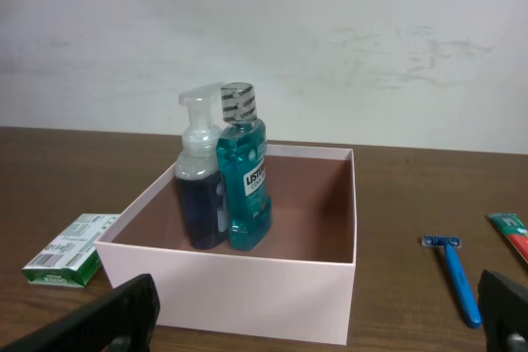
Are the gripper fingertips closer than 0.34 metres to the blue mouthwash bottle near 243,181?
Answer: Yep
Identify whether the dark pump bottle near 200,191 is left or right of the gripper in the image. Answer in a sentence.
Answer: Aligning the TCP with the dark pump bottle near 200,191 requires a shift to the left.
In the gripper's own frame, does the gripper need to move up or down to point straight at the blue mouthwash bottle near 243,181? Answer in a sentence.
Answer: To aim directly at the blue mouthwash bottle near 243,181, the end effector must shift, in its own frame, down.
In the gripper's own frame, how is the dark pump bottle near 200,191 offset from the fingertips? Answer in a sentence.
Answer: Using the gripper's own axes, the move from the fingertips to the dark pump bottle near 200,191 is 0.111 metres to the left, 0.075 metres down and 0.210 metres forward.
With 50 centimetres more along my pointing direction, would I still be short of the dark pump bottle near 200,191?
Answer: Nope
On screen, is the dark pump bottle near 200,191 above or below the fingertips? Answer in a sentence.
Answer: In the image, the dark pump bottle near 200,191 is above the fingertips.
